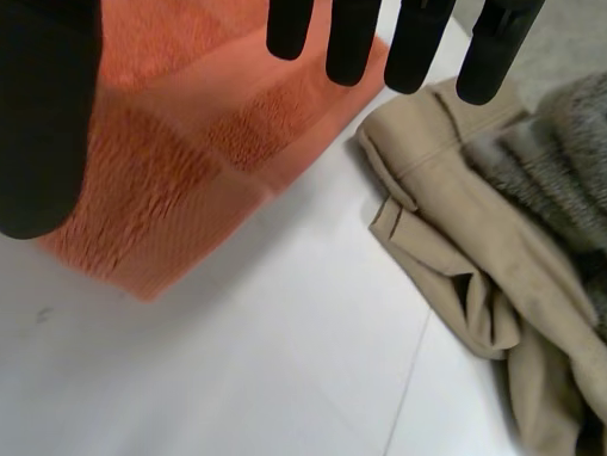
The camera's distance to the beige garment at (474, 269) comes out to 24cm.
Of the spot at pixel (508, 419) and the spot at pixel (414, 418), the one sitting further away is the spot at pixel (508, 419).
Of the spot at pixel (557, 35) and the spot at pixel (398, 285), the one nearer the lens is the spot at pixel (398, 285).
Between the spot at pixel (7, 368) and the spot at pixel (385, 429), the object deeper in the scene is the spot at pixel (385, 429).
